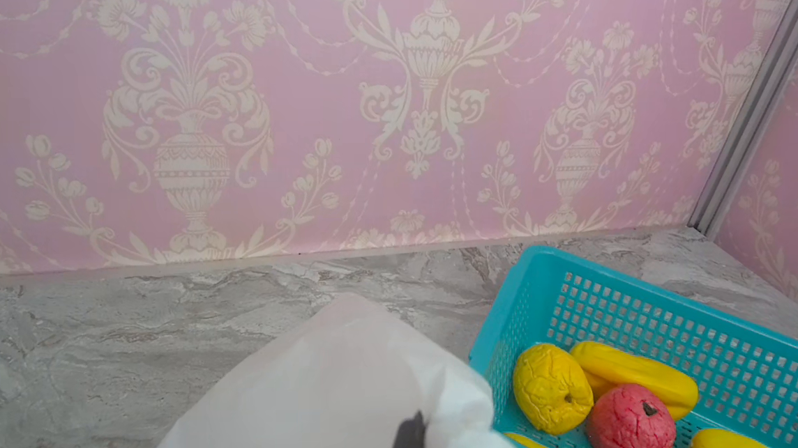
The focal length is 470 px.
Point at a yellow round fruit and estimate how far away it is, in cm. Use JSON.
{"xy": [554, 398], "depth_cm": 44.9}
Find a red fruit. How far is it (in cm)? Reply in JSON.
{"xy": [629, 427], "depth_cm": 43.1}
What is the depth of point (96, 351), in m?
0.462
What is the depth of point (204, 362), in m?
0.472
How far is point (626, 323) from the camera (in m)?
0.536
